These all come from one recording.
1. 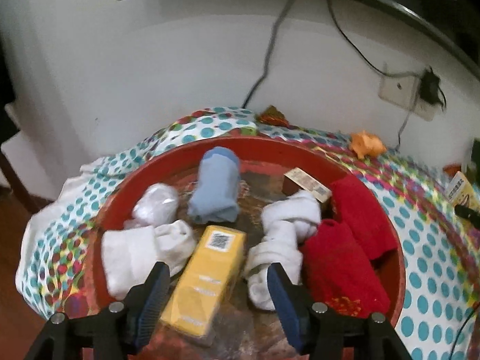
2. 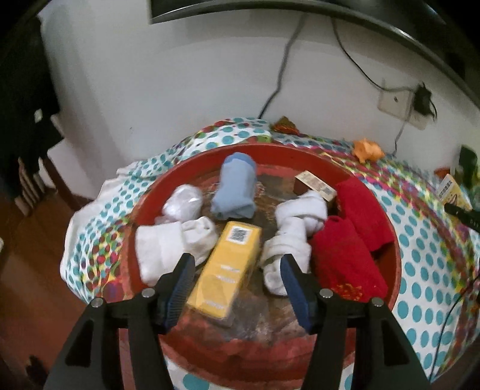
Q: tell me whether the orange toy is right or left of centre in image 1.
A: right
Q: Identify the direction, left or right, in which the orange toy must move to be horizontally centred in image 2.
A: left
